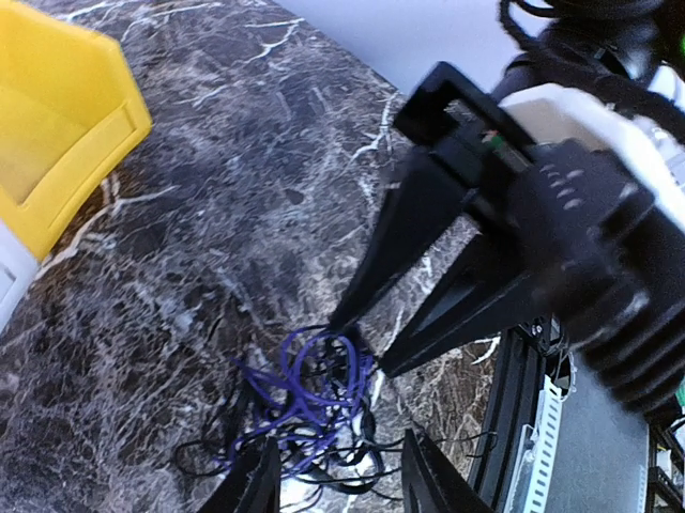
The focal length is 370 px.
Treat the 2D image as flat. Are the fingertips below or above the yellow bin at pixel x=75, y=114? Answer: The fingertips appear below the yellow bin at pixel x=75, y=114 in the 2D image.
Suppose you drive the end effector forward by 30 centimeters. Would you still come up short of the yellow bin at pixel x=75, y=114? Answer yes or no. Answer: no
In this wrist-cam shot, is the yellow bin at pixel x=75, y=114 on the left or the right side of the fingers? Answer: Going by the photo, left.
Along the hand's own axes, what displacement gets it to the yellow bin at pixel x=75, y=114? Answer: Move the gripper 19.0 centimeters left, 9.8 centimeters up and 16.7 centimeters forward.
